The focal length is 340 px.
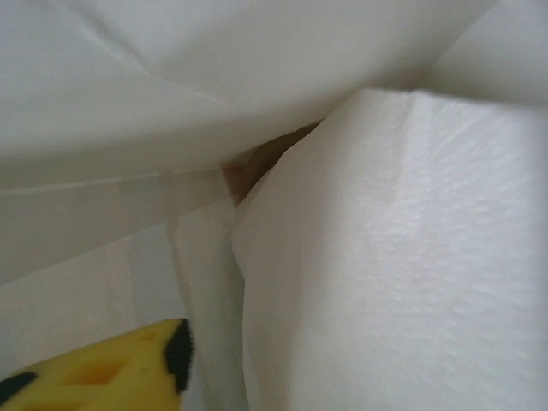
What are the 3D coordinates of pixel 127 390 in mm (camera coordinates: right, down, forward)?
(-27, 33, 60)

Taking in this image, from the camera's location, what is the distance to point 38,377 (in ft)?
0.202

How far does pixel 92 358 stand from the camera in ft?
0.231

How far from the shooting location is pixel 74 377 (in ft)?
0.215

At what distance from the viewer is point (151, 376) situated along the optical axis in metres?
0.070

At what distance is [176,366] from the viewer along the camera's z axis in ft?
0.283

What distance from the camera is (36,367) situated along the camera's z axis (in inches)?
2.59

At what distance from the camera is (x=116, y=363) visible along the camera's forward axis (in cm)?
6.9

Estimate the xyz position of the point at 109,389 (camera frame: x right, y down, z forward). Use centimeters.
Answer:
(-2.9, 3.2, 5.8)

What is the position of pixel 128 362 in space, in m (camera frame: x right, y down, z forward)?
(-0.030, 0.032, 0.067)

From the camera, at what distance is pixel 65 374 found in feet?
0.211

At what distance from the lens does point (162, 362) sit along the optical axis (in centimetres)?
7.6
